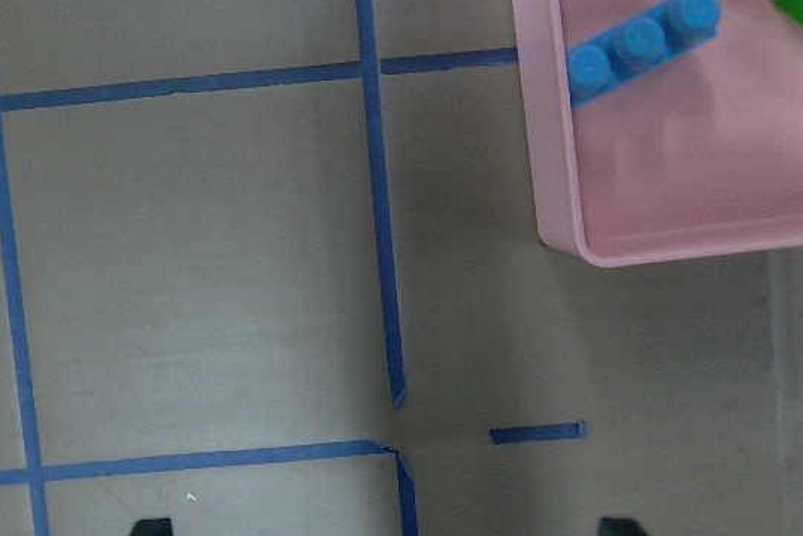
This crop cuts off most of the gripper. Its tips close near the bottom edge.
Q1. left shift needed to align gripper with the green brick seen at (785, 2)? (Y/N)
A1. N.

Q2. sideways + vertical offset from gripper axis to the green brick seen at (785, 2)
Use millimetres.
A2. Right by 253 millimetres and up by 194 millimetres.

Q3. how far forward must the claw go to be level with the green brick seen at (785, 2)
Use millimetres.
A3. ~276 millimetres.

